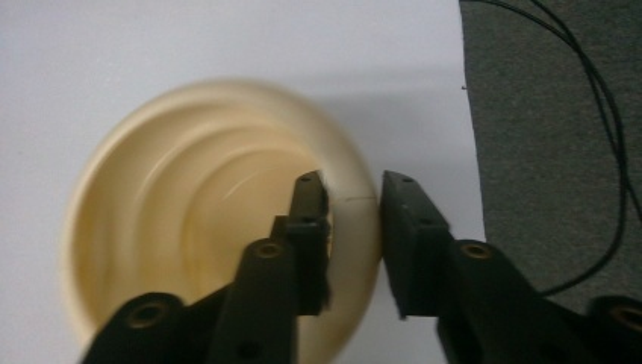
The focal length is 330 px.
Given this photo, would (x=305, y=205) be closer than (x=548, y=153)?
Yes

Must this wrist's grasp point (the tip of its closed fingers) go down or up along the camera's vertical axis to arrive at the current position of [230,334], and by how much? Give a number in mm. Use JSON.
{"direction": "down", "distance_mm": 16}

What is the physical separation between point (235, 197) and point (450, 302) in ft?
0.441

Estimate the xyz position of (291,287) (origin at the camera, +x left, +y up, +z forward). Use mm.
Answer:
(5, -19, 61)

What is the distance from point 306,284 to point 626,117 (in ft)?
3.891

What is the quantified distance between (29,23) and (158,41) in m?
0.116

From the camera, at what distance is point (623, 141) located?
0.883 m

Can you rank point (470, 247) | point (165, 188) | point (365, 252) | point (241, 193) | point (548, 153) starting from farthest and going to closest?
point (548, 153)
point (241, 193)
point (165, 188)
point (365, 252)
point (470, 247)

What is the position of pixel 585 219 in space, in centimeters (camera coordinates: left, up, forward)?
(-69.4, -9.8, 85.6)

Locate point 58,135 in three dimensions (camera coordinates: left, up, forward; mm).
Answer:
(184, 32, 229)

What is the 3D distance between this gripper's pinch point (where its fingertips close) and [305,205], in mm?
30

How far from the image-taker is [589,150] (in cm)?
88.7

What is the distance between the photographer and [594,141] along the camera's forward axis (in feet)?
2.922

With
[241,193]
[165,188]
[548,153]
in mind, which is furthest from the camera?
[548,153]

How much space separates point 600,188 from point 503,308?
1080 mm

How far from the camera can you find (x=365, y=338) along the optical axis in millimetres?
171

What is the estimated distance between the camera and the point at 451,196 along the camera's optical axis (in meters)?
0.181

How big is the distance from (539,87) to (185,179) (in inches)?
42.41

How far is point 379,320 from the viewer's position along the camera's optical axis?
172mm

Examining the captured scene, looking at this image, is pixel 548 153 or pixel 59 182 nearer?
pixel 59 182

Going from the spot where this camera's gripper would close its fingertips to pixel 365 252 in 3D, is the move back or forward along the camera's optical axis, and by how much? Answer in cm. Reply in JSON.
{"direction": "back", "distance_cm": 2.1}

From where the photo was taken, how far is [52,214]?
0.709ft

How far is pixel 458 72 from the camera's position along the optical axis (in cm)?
19.6

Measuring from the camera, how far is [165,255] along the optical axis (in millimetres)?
163

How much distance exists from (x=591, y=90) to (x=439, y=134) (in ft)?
3.388

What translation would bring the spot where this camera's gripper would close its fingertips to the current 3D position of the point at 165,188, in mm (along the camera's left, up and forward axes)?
(81, 3, 42)
